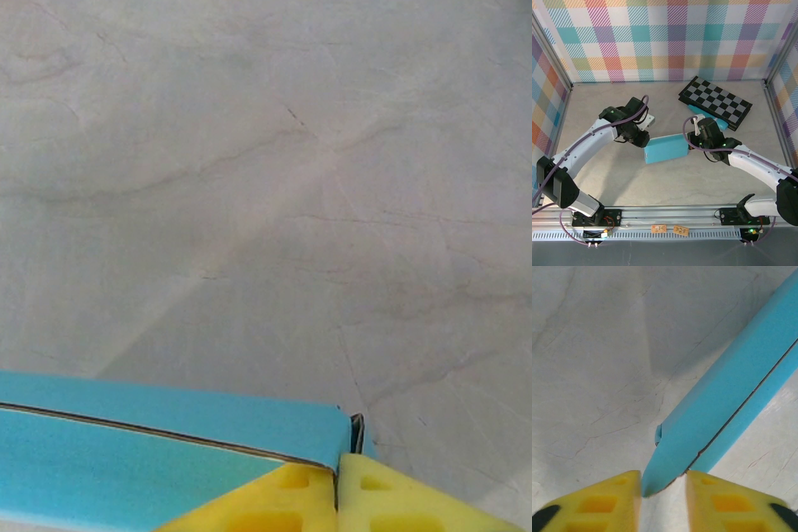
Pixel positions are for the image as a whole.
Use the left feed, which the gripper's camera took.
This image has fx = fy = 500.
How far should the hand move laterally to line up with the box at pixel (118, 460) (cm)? left by 4.2cm
